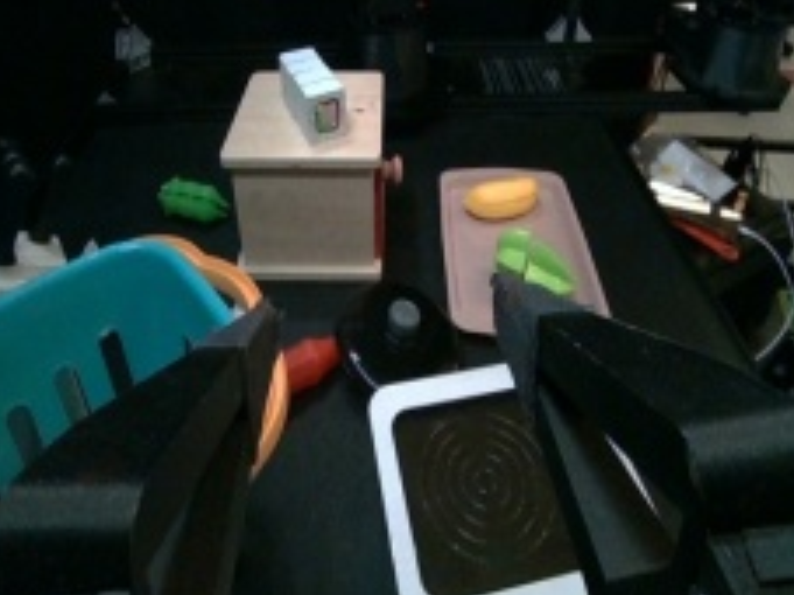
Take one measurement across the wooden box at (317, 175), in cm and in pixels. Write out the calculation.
True span ≈ 13.1 cm
Edge pixels: (232, 175), (379, 175)
Span in the image = 379 - 232 = 147 px
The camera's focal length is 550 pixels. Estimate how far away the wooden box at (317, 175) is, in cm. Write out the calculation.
Distance = focal length * true span / span in the image = 550 * 13.1 / 147 = 49.0 cm
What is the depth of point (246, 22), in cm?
90.9
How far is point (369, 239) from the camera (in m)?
0.524
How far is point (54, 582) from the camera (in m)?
0.069
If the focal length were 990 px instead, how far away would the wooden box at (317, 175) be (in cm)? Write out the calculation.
Distance = focal length * true span / span in the image = 990 * 13.1 / 147 = 88.2 cm
